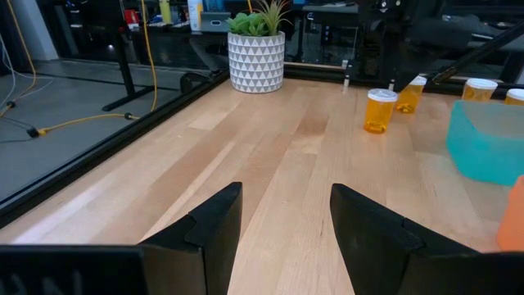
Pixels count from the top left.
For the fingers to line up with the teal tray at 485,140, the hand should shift 0.25 m right.
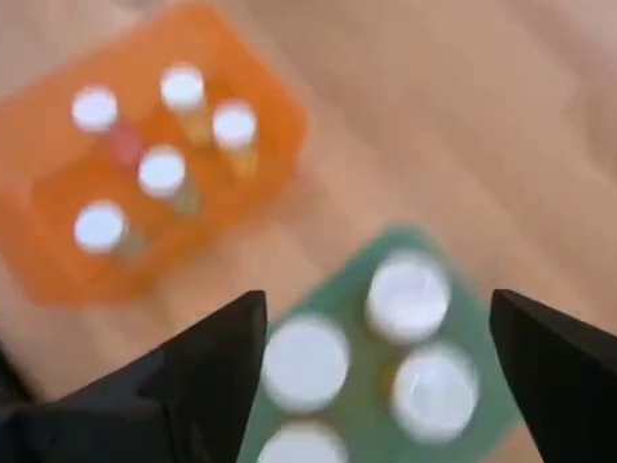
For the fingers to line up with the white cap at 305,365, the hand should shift 0.03 m left.
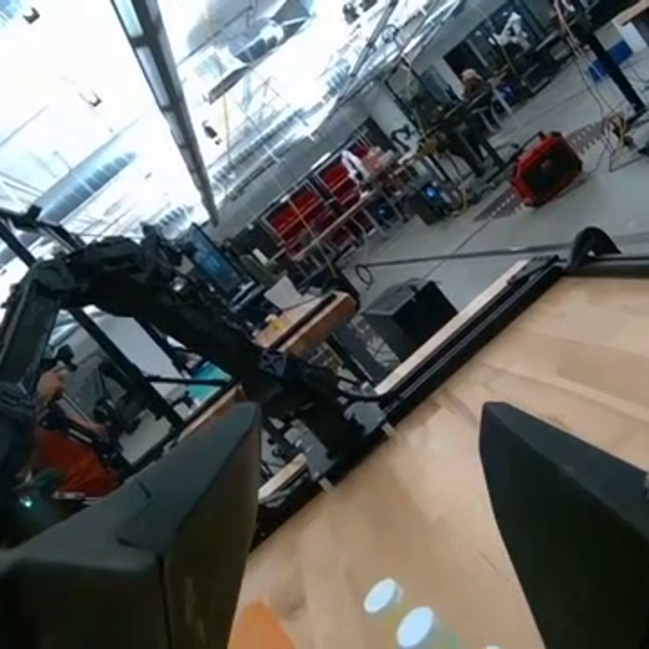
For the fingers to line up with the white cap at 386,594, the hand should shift 0.03 m right.
